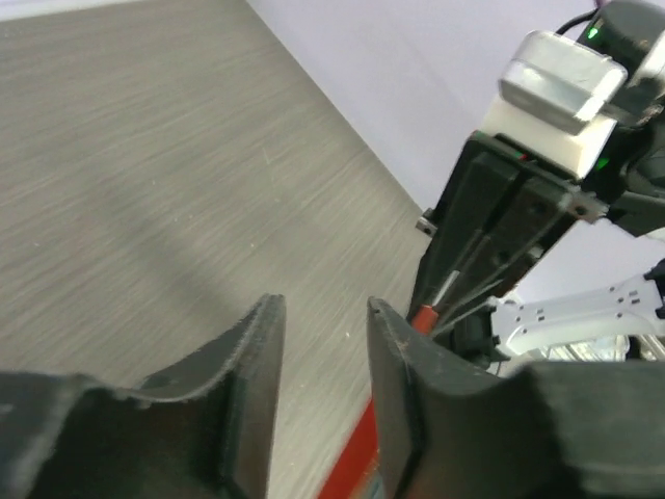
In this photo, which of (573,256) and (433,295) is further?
(573,256)

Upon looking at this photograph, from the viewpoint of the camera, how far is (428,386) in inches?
2.47

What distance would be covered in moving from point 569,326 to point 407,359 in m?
0.508

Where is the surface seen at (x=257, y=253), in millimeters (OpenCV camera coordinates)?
(-108, 2, 580)

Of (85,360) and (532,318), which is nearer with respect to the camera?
(85,360)

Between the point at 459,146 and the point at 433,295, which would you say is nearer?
the point at 433,295

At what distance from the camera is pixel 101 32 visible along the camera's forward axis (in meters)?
0.574

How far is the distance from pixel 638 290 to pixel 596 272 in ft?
1.177

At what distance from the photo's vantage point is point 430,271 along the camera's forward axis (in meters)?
0.236

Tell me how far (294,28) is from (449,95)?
0.343 metres

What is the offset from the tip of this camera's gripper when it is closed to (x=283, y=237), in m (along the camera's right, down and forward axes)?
(-0.073, -0.040, 0.468)

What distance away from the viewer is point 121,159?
20.40 inches

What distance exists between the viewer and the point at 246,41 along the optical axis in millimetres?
745

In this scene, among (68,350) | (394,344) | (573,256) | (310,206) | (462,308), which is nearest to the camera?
(394,344)

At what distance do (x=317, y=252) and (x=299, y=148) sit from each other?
0.644ft

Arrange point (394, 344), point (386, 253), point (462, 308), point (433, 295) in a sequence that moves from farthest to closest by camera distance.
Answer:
point (386, 253) > point (462, 308) > point (433, 295) > point (394, 344)

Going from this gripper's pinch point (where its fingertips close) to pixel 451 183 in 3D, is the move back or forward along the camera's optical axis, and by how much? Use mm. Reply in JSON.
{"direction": "forward", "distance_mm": 87}

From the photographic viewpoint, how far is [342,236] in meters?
0.689

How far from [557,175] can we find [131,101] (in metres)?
0.553

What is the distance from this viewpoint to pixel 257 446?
95 mm

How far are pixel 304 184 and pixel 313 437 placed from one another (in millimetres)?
388

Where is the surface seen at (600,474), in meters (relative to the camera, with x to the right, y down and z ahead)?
(0.019, 0.016, 0.029)

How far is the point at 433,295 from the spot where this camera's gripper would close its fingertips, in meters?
0.105

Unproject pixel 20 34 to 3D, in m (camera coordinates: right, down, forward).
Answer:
(-0.391, -0.271, 0.505)

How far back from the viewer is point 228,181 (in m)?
0.600

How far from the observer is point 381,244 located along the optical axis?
73.8cm

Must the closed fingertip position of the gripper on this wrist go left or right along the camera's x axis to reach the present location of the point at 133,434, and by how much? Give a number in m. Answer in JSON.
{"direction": "left", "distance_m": 0.018}
